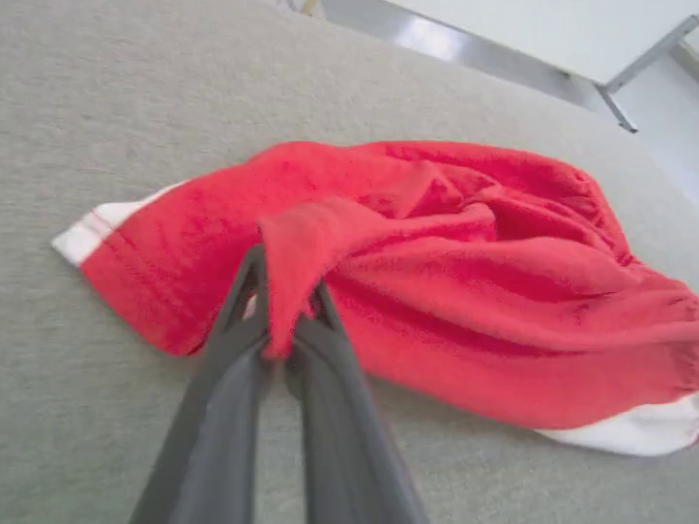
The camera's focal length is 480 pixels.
Measured from the camera, the spot at x=626, y=61 is 153.1cm away.
Measured from the camera, the spot at x=143, y=191 is 17.0cm away.
The depth of the spot at x=487, y=89 is 42.5cm.
The Euclidean distance from the spot at x=487, y=89 to the spot at x=626, y=61 measures 139.6cm.
The distance from the camera to the spot at x=568, y=131 comes out to 47.0cm.
